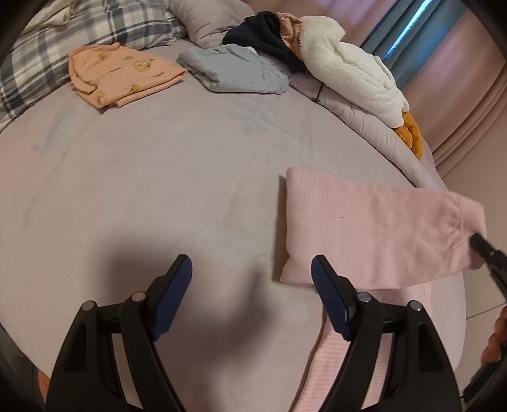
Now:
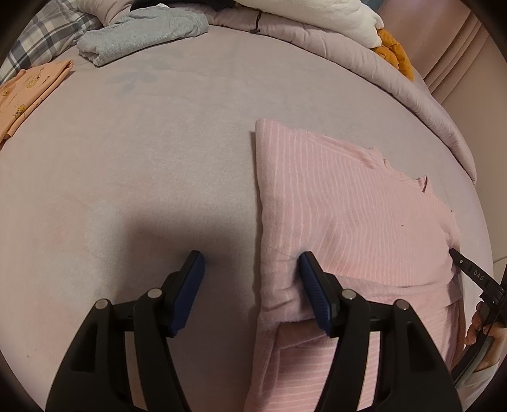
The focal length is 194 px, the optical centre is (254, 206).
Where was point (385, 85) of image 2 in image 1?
[398, 163]
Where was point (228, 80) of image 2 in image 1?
[310, 149]
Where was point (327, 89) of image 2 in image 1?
[360, 166]
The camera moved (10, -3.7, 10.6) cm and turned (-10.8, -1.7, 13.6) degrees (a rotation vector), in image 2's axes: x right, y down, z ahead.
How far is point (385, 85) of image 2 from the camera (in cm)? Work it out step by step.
Same point in image 1: (398, 163)
Lens distortion: too large to triangulate
Depth by eye ≈ 32.0 cm
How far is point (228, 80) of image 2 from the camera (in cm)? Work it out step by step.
Same point in image 1: (310, 149)
Lens distortion: too large to triangulate
Depth by eye ≈ 17.6 cm
